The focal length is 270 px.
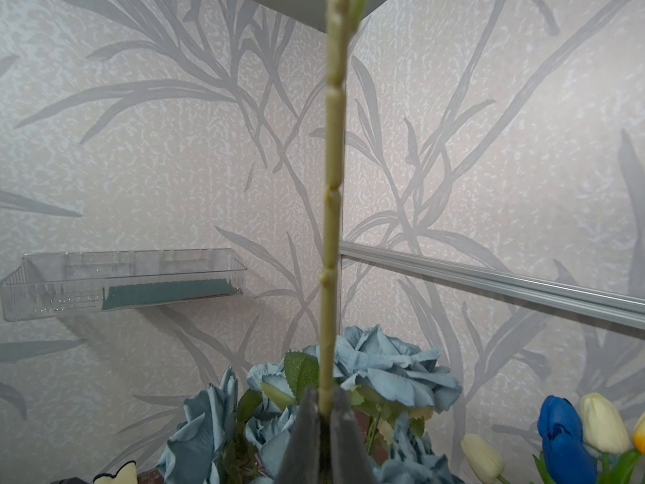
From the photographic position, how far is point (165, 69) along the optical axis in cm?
54.7

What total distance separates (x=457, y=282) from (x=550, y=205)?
0.637 feet

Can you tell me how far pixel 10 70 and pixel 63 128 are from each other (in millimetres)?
93

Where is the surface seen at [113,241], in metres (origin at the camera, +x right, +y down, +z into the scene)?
(-0.411, -0.001, 0.533)

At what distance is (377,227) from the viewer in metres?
0.69

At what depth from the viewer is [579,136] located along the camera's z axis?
0.38m

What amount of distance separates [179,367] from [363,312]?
0.47 meters

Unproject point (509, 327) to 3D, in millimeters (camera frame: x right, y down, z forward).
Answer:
(320, 136, 463)

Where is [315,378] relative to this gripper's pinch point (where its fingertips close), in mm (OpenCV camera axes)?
(-7, 52, 123)

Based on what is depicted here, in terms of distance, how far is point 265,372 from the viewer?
24.6 centimetres

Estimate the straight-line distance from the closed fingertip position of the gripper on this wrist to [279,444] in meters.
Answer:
0.10

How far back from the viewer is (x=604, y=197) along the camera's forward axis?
36.3 cm

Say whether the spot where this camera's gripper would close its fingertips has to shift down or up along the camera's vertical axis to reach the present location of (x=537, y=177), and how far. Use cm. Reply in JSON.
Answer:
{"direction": "up", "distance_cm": 14.4}

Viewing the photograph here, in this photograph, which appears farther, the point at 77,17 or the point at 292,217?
the point at 292,217

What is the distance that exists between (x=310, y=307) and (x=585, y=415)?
2.040 ft

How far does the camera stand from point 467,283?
18.81 inches

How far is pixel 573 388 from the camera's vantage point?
39.9cm

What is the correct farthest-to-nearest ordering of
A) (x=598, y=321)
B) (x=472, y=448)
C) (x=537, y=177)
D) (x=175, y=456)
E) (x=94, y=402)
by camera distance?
(x=94, y=402) → (x=537, y=177) → (x=598, y=321) → (x=472, y=448) → (x=175, y=456)

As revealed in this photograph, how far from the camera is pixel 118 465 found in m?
0.57

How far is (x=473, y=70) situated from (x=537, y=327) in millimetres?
421

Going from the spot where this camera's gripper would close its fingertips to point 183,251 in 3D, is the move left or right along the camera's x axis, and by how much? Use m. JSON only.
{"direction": "left", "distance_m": 0.309}

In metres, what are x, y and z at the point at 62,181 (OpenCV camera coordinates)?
(-0.463, -0.100, 0.482)

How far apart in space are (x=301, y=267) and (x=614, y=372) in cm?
62.3

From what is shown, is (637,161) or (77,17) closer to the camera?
(637,161)

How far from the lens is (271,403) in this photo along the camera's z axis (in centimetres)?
23.3

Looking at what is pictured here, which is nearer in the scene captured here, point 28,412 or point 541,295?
point 541,295

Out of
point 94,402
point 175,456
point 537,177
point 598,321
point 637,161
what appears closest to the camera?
point 175,456
